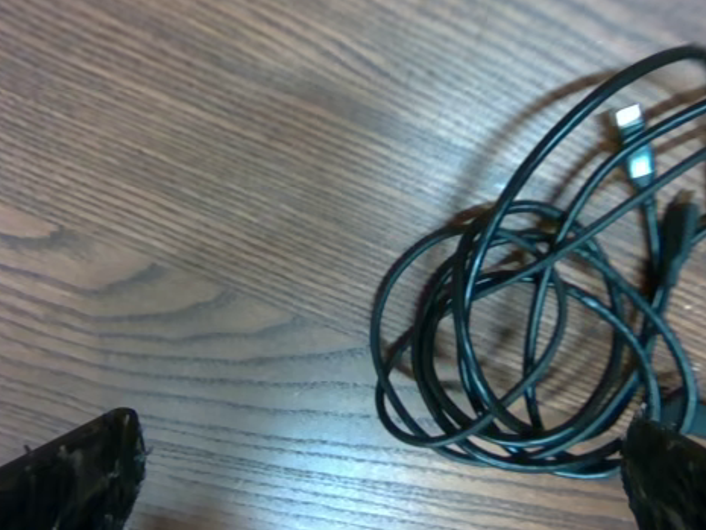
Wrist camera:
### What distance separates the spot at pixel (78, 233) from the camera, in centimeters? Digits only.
20.7

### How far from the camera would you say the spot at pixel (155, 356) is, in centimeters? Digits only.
21.5

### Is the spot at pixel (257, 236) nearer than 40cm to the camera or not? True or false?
true

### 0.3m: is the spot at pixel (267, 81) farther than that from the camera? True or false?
false

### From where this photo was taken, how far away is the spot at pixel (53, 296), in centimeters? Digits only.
21.2

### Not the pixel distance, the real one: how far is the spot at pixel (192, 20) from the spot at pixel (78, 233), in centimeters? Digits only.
9.5

